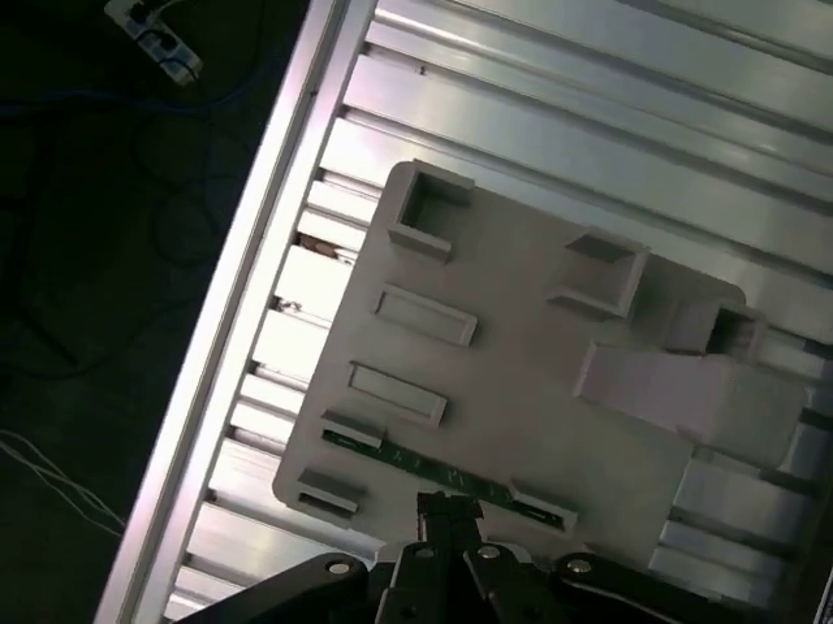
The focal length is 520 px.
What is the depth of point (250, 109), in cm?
113.0
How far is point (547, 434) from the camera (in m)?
0.292
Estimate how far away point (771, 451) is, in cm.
15.3
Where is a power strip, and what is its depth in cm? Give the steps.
Position in the image: (180, 55)
Edges: (143, 49), (166, 26)
Size in pixels = √((166 − 143)² + (49 − 26)²) = 33 px
Real size ≈ 7.1 cm
Depth = focal length × real size ÷ size in pixels = 520 × 7.1 ÷ 33 = 111.9 cm
